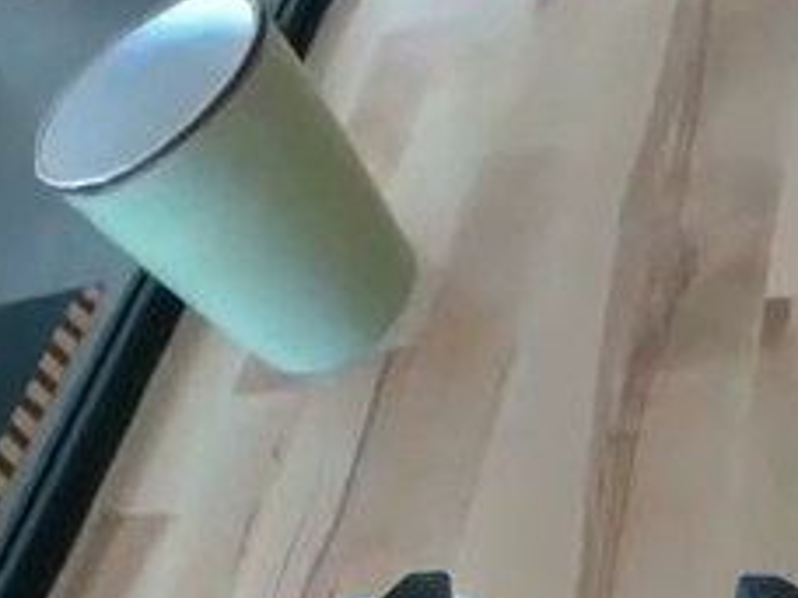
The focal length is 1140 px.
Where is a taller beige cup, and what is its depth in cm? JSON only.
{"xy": [197, 155], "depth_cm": 35.8}
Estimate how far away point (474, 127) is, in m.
0.485
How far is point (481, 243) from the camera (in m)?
0.439
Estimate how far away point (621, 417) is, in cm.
35.7
